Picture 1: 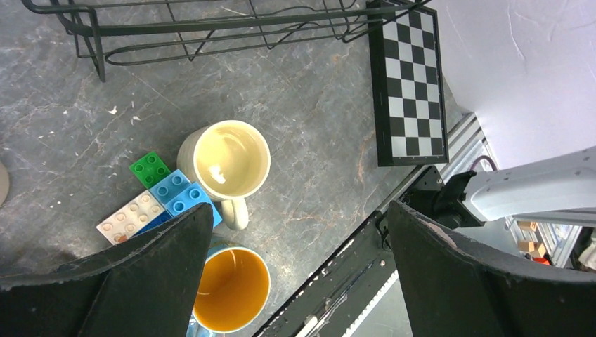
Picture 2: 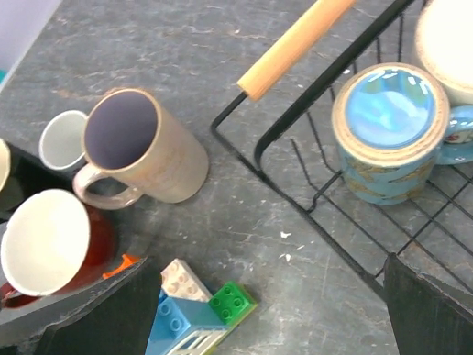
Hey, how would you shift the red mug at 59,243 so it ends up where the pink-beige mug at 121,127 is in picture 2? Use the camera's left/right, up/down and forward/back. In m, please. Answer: right: 0.098 m; up: 0.123 m; back: 0.060 m
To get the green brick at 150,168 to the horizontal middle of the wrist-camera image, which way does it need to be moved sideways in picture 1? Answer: right
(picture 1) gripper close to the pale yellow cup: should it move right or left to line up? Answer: left
